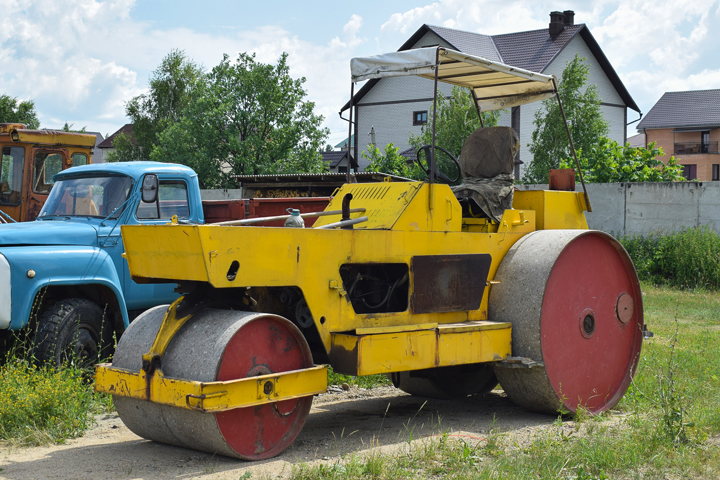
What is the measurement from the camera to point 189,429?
15.3 ft

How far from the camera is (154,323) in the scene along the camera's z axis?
5008 millimetres

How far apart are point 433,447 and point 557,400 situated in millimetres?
1554

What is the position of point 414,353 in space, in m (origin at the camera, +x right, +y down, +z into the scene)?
(0.40, 0.83, 5.46)

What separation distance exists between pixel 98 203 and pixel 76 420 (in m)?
2.86

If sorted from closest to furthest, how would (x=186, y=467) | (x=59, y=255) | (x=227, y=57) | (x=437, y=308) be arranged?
(x=186, y=467), (x=437, y=308), (x=59, y=255), (x=227, y=57)

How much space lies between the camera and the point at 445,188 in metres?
5.98

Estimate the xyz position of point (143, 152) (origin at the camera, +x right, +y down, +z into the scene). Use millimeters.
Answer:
(-12302, -4965, 42656)

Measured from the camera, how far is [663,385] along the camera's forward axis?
6.98m

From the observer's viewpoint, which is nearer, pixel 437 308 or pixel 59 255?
pixel 437 308

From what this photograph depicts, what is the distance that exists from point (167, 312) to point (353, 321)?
1.28 m

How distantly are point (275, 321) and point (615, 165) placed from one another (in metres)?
18.0

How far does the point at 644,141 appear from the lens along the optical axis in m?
59.8

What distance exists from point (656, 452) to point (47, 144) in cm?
983

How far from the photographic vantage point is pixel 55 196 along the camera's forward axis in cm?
823

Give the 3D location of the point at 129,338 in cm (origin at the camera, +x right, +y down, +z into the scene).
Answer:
(-153, 66, 499)

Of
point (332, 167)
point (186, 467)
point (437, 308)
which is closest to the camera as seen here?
point (186, 467)

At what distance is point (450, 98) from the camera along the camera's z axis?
25.3 metres

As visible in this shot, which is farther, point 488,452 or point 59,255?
point 59,255

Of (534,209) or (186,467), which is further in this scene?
(534,209)

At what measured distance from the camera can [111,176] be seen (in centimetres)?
798

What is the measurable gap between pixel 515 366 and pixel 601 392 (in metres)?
1.16

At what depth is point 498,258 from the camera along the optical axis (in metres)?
6.42
